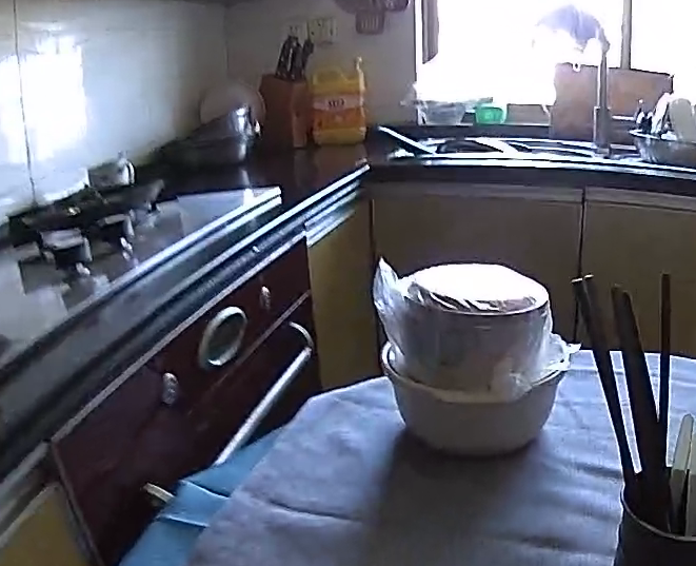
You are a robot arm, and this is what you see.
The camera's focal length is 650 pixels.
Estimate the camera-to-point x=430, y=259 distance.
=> 1341mm.
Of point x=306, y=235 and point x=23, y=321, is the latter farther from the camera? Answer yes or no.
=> No.
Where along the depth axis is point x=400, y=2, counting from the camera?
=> 1720mm.
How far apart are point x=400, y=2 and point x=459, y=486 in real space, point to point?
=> 1528mm.
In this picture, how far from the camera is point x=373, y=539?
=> 500mm.
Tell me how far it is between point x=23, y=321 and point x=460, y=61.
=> 1527mm.
